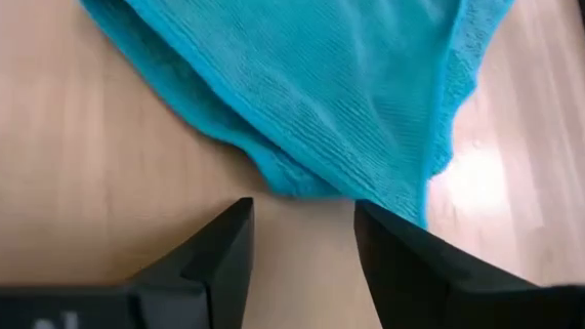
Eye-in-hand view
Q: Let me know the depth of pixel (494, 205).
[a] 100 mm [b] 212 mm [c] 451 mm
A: b
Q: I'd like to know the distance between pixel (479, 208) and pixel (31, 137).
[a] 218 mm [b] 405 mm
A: a
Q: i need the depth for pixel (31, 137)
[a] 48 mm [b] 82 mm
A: b
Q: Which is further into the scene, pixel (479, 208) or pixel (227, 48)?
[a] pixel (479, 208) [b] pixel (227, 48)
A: a
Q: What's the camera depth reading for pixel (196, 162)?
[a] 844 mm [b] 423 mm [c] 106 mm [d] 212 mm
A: c
